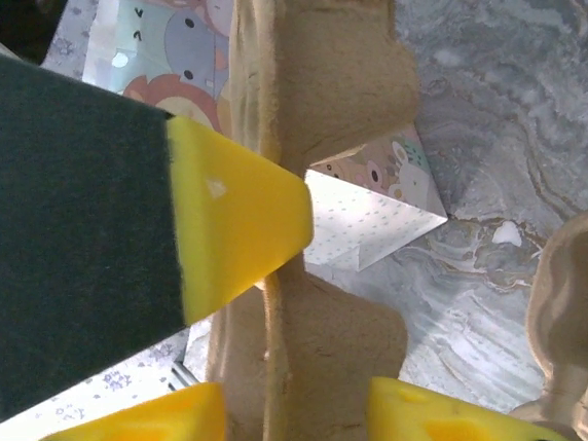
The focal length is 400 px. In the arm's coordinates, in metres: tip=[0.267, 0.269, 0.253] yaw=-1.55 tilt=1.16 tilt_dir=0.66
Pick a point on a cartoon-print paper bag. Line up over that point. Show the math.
Cartoon-print paper bag: pixel (158, 51)
Going straight down, the gripper lands at: (295, 399)
Offset right in the picture: about -0.081 m
Offset up in the picture: about 0.168 m
Picture right, in the arm's axes = (cos(yaw), sin(yaw)) = (cos(-1.55), sin(-1.55)) = (0.021, -1.000)
Picture up, in the arm's axes = (-sin(yaw), cos(yaw)) = (1.000, 0.021)
Move = offset right * picture right + offset up * picture up = -0.081 * (0.021, -1.000) + 0.168 * (1.000, 0.021) = (0.166, 0.085) m
Target = tip + move = (0.267, 0.269) + (0.166, 0.085) = (0.433, 0.354) m
Length of the move = sqrt(0.166^2 + 0.085^2) = 0.186 m
Lined up already (within 0.02 m)? 0.186 >= 0.02, so no
